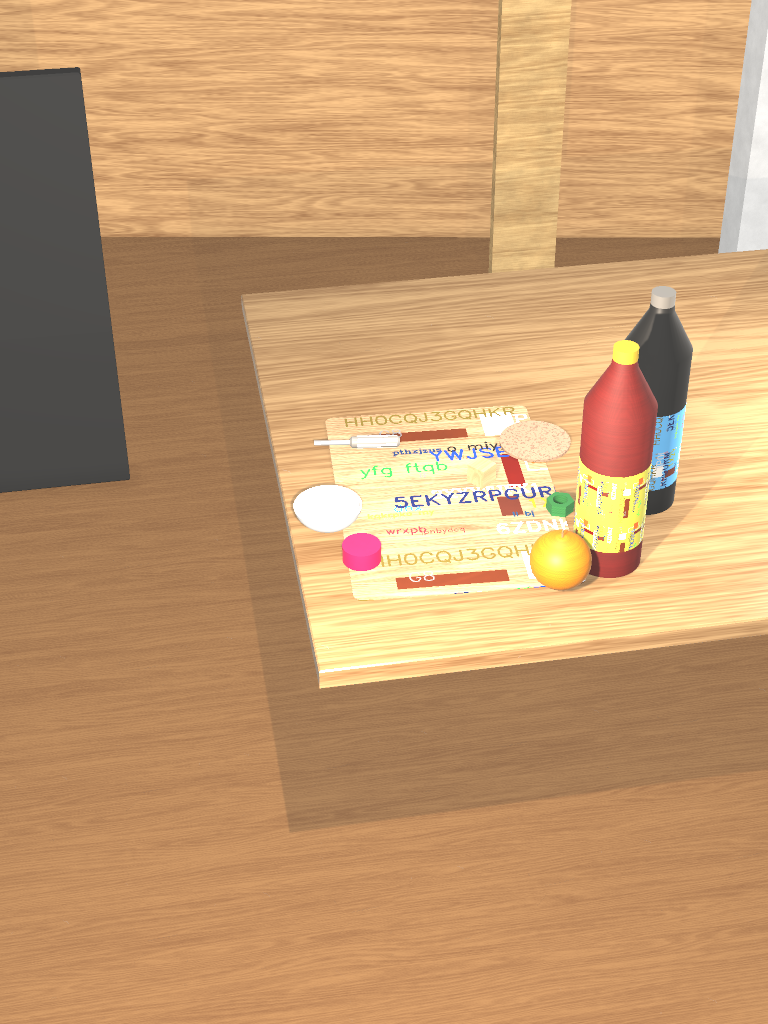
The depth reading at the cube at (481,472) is 7 ft.
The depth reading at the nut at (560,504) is 7 ft.
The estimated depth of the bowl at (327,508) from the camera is 7 ft.
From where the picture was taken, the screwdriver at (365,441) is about 7 ft away.
